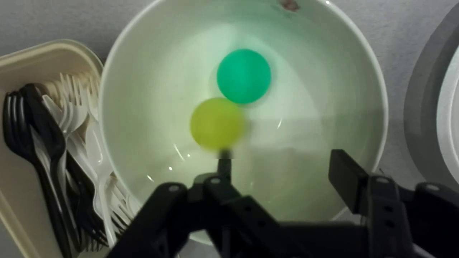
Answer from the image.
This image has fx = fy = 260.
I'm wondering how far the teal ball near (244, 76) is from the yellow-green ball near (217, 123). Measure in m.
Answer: I get 0.046 meters.
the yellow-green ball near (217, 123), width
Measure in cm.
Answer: Just about 4.6 centimeters.
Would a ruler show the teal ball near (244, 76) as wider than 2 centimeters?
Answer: Yep.
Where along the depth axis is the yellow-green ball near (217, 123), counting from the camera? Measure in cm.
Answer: The depth is 22.4 centimeters.
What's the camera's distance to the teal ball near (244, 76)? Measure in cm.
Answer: It's about 20.8 centimeters away.
